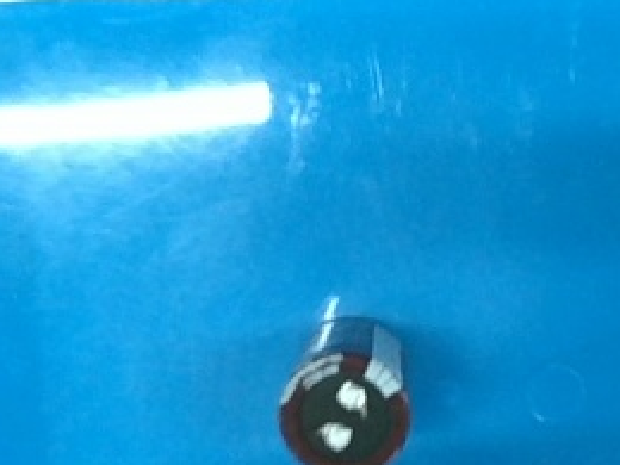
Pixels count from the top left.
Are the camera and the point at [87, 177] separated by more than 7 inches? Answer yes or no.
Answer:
yes
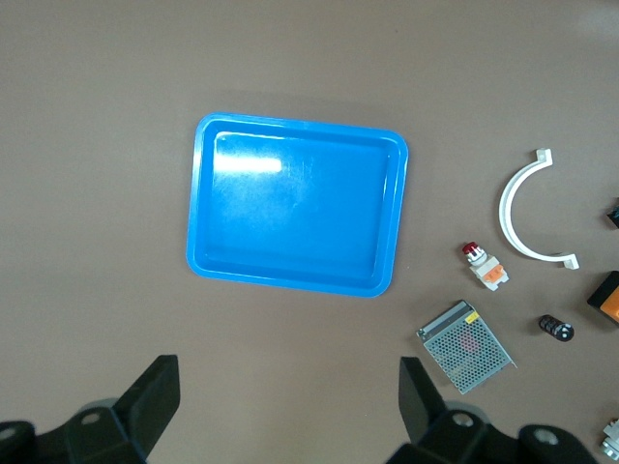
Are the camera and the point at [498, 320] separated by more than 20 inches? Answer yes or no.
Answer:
yes
